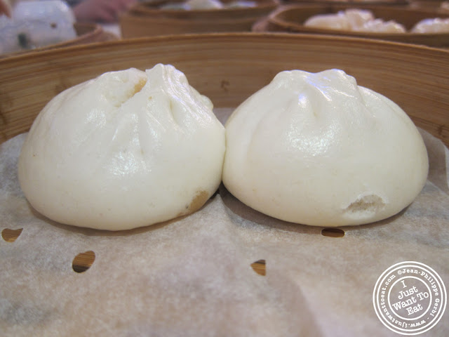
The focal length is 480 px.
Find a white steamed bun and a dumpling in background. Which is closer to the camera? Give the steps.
White steamed bun: at (123, 151), depth ≈ 15.6 cm
Dumpling in background: at (354, 22), depth ≈ 32.5 cm
Comparison: 15.6 < 32.5
Answer: white steamed bun
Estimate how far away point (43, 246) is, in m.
0.159
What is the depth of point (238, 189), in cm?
16.9
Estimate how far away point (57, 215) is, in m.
0.160
